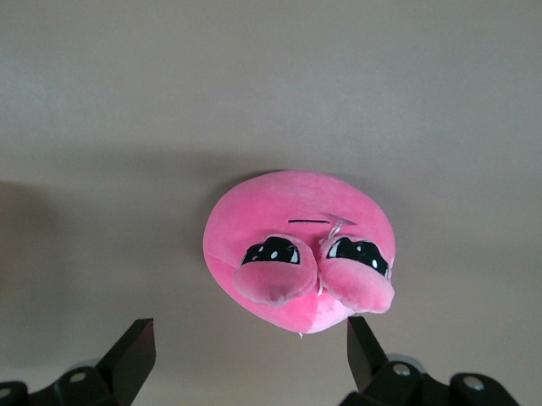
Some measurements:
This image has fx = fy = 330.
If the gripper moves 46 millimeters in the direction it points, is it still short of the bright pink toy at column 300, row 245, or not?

Yes.

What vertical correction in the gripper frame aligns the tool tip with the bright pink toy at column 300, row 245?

22 millimeters up.

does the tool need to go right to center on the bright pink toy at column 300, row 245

Yes.

